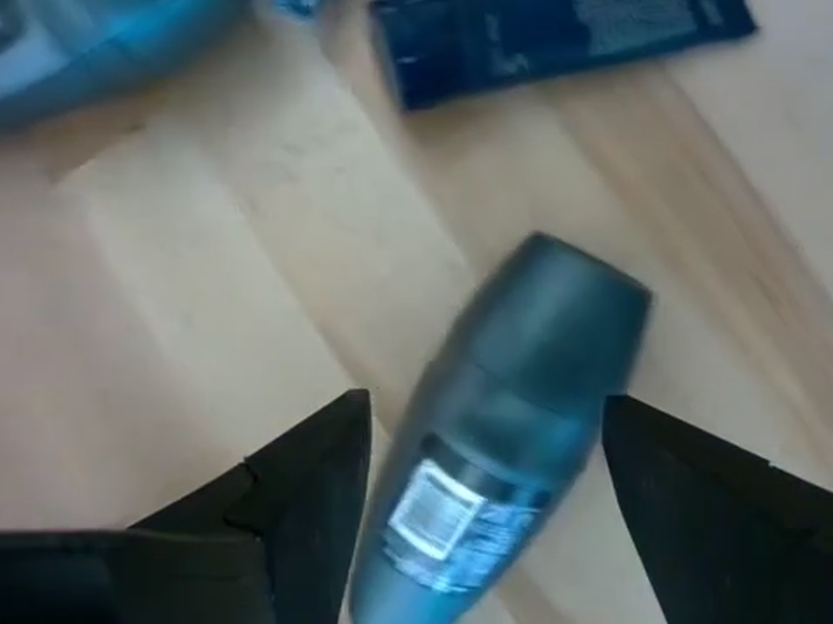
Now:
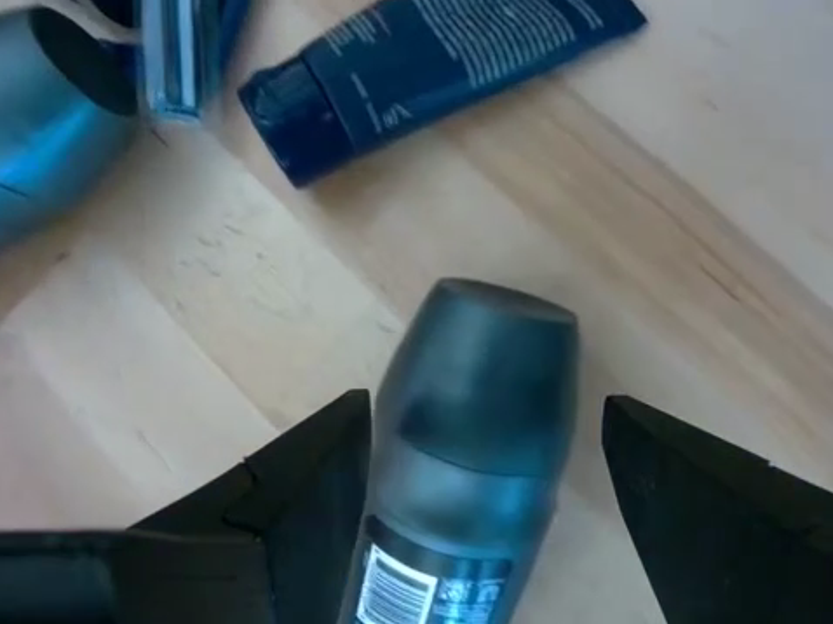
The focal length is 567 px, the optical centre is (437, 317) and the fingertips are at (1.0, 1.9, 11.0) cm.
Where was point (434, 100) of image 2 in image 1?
[554, 58]
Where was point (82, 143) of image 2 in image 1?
[196, 16]
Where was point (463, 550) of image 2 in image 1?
[509, 475]
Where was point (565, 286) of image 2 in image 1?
[629, 262]
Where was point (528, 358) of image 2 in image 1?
[607, 318]
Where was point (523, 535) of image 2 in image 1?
[563, 473]
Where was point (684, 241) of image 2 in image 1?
[743, 245]
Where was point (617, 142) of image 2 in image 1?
[704, 139]
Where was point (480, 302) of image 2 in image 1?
[574, 258]
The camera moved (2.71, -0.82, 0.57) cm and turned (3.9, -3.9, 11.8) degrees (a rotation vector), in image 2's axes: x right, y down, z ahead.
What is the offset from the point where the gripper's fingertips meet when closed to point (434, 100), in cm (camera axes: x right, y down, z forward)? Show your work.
In image 1: (554, 58)
Lens distortion: small
Without the rotation = (554, 58) rotated by (-3.9, 3.9, -11.8) degrees = (539, 78)
Shift in x = 539 − 434 = 105 px
Pixels from centre = 539 − 437 = 102 px
Depth = (focal length × move right − pixels from centre × move ahead) ÷ shift = (567 × 2.71 − 102 × 0.57) ÷ 105 = (1536.57 − 58.14) ÷ 105 = 1478.43 ÷ 105 = 14.1 cm
Right of the camera = (x − centre x) × depth ÷ focal length = (434 − 437) × 14.1 ÷ 567 = -0.1 cm
Down from the camera = (y − centre y) × depth ÷ focal length = (100 − 317) × 14.1 ÷ 567 = -5.4 cm
From the fingertips = (right, down, depth) − fingertips = (-0.1, -5.4, 14.1) − (1.0, 1.9, 11.0) = (-1.1, -7.3, 3.1) cm
Would closing now pinch that exact spot? no
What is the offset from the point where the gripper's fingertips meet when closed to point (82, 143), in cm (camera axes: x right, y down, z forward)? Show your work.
In image 1: (196, 16)
Lens distortion: small
Without the rotation = (196, 16) rotated by (-3.9, 3.9, -11.8) degrees = (198, 119)
Shift in x = 198 − 82 = 116 px
Pixels from centre = 198 − 437 = -239 px
Depth = (focal length × move right − pixels from centre × move ahead) ÷ shift = (567 × 2.71 − (-239) × 0.57) ÷ 116 = (1536.57 − (-136.23)) ÷ 116 = 1672.8 ÷ 116 = 14.4 cm
Right of the camera = (x − centre x) × depth ÷ focal length = (82 − 437) × 14.4 ÷ 567 = -9.0 cm
Down from the camera = (y − centre y) × depth ÷ focal length = (143 − 317) × 14.4 ÷ 567 = -4.4 cm
From the fingertips = (right, down, depth) − fingertips = (-9.0, -4.4, 14.4) − (1.0, 1.9, 11.0) = (-10.0, -6.3, 3.4) cm
Would closing now pinch that exact spot? no
